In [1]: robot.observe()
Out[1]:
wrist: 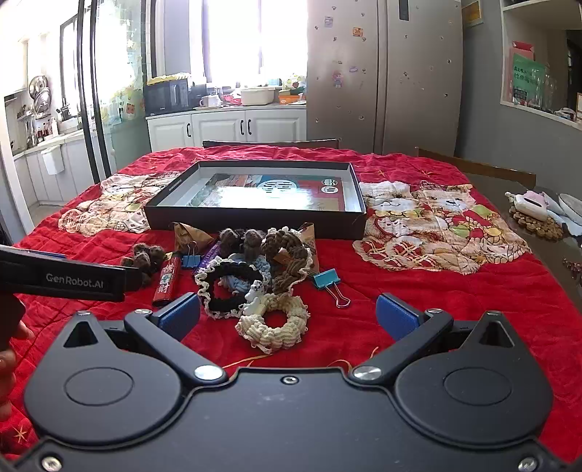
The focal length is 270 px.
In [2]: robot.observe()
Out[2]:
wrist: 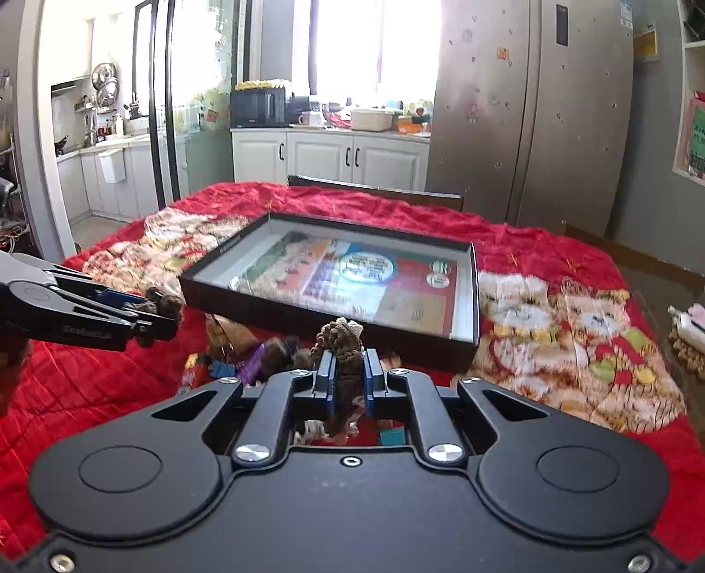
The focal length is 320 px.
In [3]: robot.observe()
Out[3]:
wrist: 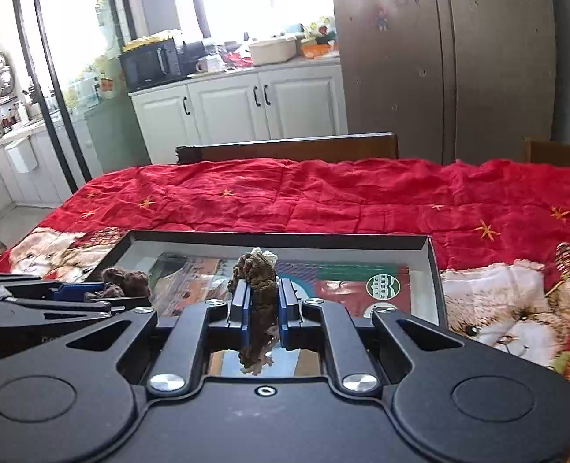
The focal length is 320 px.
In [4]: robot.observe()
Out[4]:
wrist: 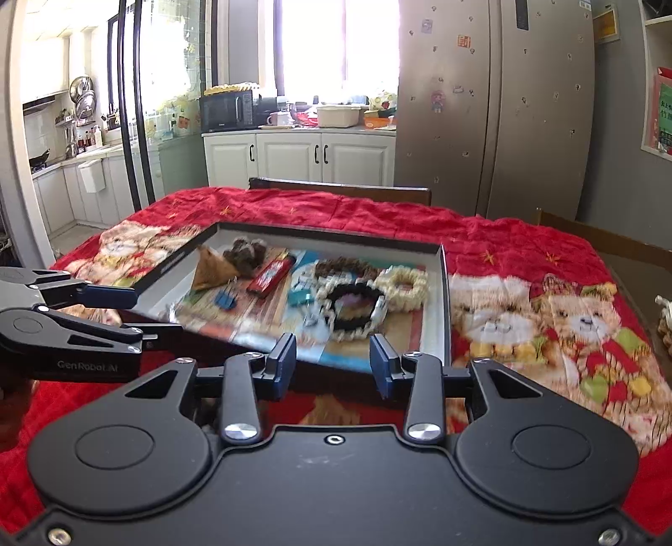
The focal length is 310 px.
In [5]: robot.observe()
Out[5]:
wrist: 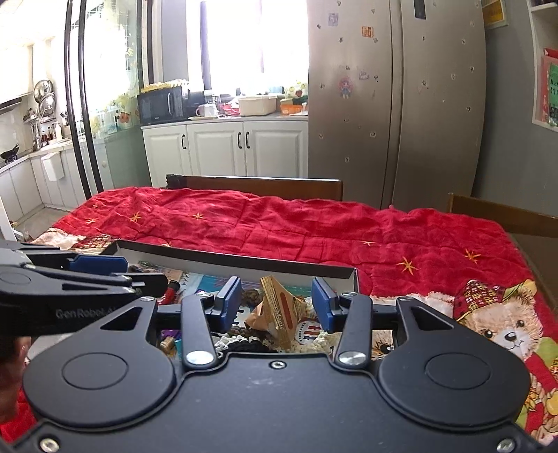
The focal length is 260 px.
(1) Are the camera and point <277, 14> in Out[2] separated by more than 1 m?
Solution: yes
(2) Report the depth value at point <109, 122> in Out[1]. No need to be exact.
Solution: 1.7 m
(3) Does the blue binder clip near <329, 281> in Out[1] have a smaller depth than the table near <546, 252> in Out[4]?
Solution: yes
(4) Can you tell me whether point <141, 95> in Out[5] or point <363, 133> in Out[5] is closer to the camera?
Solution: point <363, 133> in Out[5]
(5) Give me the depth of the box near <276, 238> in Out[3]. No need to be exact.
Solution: 0.3 m
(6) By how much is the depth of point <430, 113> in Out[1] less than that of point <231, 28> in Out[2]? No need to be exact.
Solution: 0.5 m
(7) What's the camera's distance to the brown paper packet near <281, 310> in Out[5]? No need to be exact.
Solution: 0.2 m
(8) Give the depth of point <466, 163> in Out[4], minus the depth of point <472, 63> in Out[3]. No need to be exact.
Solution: 0.3 m
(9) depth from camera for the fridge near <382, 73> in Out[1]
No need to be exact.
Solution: 1.2 m
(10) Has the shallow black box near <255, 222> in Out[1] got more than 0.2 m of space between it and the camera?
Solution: yes
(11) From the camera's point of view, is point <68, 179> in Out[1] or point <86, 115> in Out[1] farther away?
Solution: point <68, 179> in Out[1]
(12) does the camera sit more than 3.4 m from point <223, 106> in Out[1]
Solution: no
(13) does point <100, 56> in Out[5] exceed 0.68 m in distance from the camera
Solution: yes
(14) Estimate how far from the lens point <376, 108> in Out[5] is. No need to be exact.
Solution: 1.1 m
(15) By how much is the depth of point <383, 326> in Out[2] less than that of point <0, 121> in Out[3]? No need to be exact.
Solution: 2.2 m
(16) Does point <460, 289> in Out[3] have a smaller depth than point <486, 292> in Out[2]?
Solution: yes
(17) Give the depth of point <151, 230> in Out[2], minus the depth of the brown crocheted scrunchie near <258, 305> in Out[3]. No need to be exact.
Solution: 0.4 m
